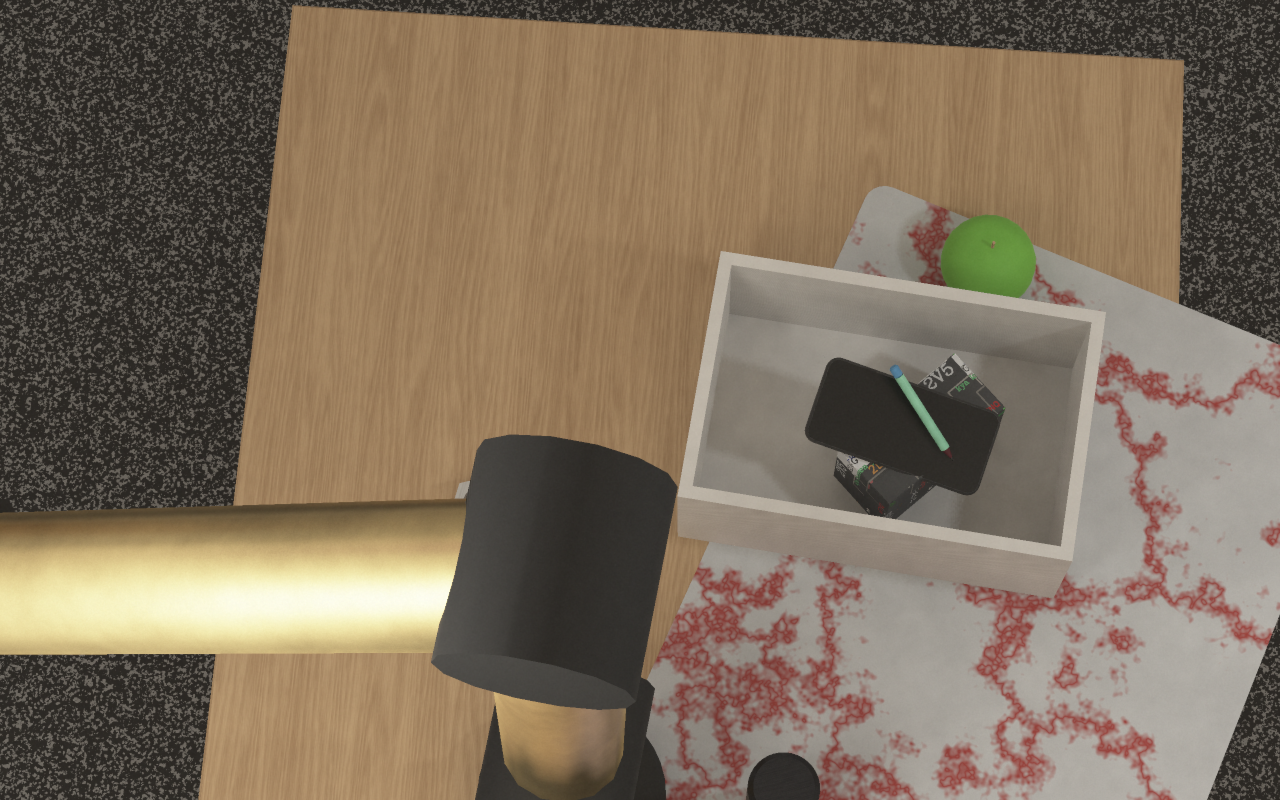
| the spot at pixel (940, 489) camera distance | 2.4 m |
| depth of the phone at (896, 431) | 2.3 m |
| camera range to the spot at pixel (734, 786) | 2.3 m |
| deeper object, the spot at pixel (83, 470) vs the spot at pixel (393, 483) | the spot at pixel (83, 470) |
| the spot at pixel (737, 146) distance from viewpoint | 2.4 m |
